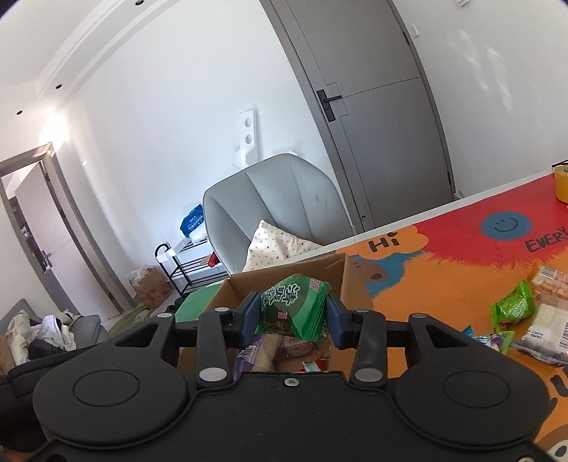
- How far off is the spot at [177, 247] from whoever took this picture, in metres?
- About 1.950 metres from the camera.
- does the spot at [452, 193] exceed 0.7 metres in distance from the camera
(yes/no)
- Yes
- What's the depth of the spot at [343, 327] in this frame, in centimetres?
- 9.4 centimetres, roughly.
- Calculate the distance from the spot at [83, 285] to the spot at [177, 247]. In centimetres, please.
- About 151.0 centimetres.
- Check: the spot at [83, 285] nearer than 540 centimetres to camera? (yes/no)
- Yes
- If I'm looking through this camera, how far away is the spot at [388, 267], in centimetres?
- The spot at [388, 267] sits about 37.0 centimetres away.
